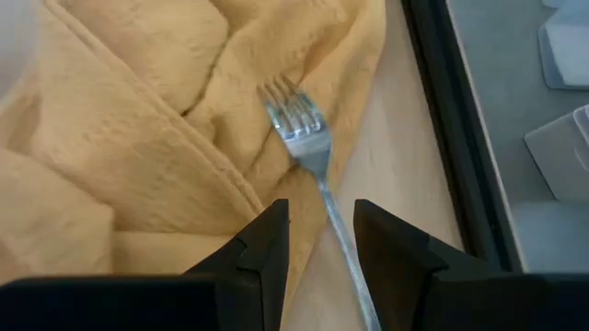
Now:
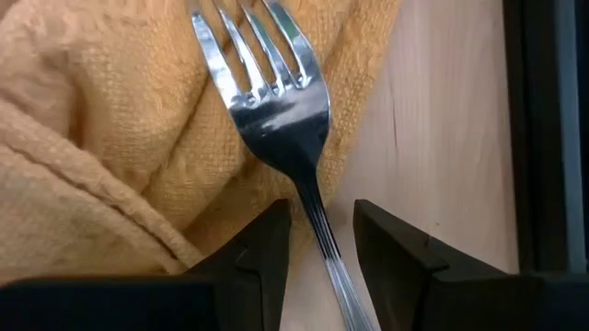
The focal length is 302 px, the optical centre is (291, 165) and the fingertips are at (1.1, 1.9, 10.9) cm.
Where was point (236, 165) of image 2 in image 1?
[284, 170]
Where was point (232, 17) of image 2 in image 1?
[282, 101]
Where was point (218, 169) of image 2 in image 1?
[275, 171]
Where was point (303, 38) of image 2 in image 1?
[317, 109]
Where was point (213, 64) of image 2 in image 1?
[275, 121]
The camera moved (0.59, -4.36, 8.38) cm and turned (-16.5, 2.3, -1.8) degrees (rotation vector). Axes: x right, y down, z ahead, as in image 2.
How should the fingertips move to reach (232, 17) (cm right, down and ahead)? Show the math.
Same point in image 1: (282, 101)
Lens distortion: small
Corrected for the turn = (282, 101) rotated by (16.5, -2.3, 1.8) degrees = (272, 1)
Shift in x = 272 − 232 = 40 px
Pixels from centre = 272 − 291 = -19 px
Depth = (focal length × move right − pixels from centre × move ahead) / shift = (302 × 0.59 − (-19) × 8.38) / 40 = (178.18 − (-159.22)) / 40 = 337.4 / 40 = 8.4 cm
Right of the camera = (x − centre x) × depth / focal length = (232 − 291) × 8.4 / 302 = -1.6 cm
Down from the camera = (y − centre y) × depth / focal length = (17 − 165) × 8.4 / 302 = -4.1 cm
From the fingertips = (right, down, depth) − fingertips = (-1.6, -4.1, 8.4) − (1.1, 1.9, 10.9) = (-2.7, -6.0, -2.5) cm
Would closing now pinch that exact spot? no
